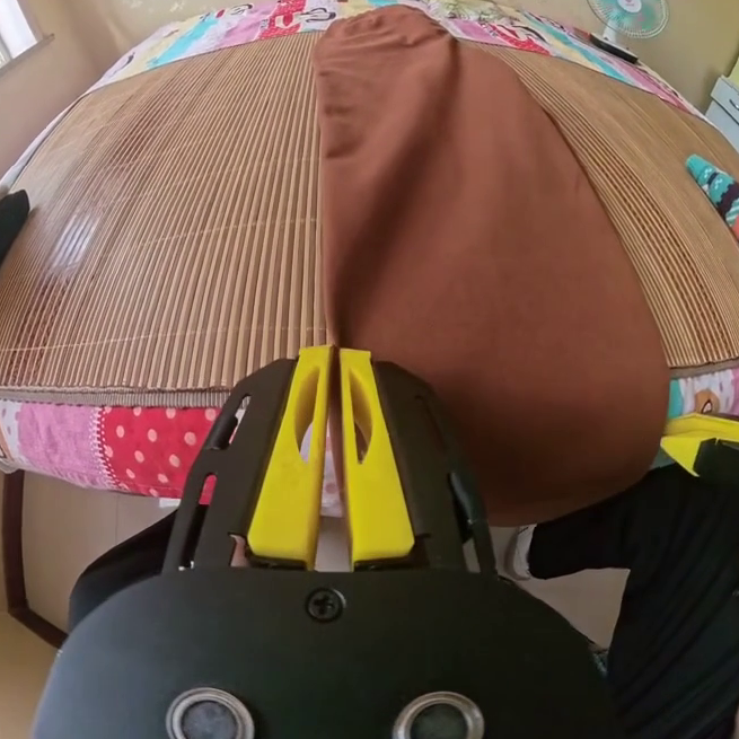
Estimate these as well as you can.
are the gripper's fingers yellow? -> yes, they're yellow.
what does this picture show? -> a black gripper with yellow fingers is holding the edge of a piece of brown fabric over a bed.
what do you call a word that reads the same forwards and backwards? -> a palindrome
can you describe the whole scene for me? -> a bed with a slatted mat and a colorful patchwork-style cover fills most of the view, with brown cloth draped across it. a black and yellow gripper is in front, pinching the cloth. a small fan stands in the background and someone's dark-clothed legs can be seen near the bottom.
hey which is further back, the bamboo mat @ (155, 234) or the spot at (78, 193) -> the spot at (78, 193)
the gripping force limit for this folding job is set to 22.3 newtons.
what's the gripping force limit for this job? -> 22.3 newtons
